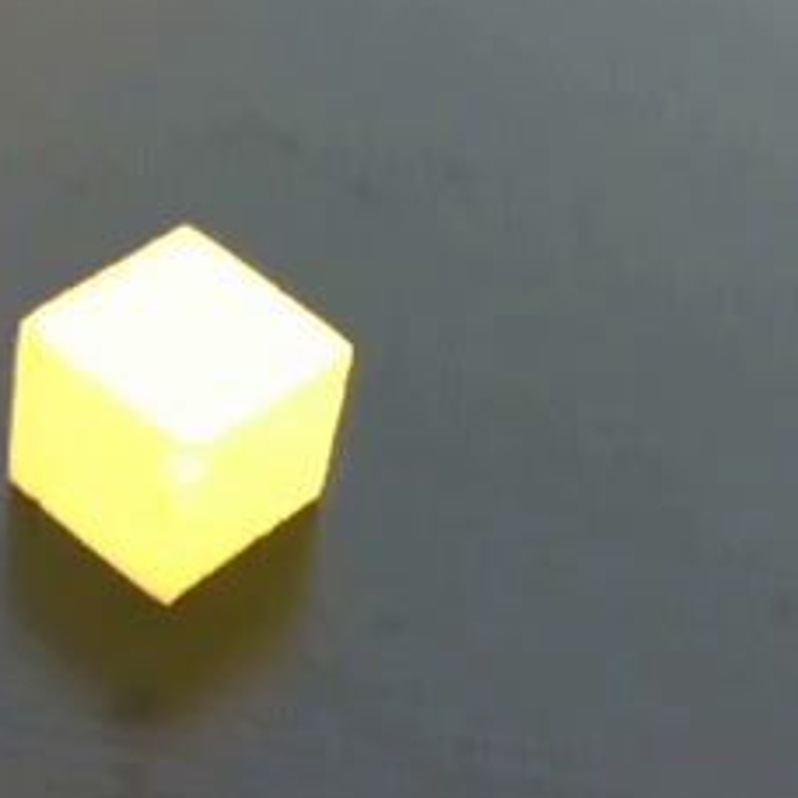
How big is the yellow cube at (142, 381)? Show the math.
Actual size ≈ 5.4 cm
Edges: (47, 304), (299, 510)
Size in pixels = √((299 - 47)² + (510 - 304)²) = 325 px
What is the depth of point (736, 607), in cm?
35.5
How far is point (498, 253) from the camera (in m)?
0.41
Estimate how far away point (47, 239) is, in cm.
38.1
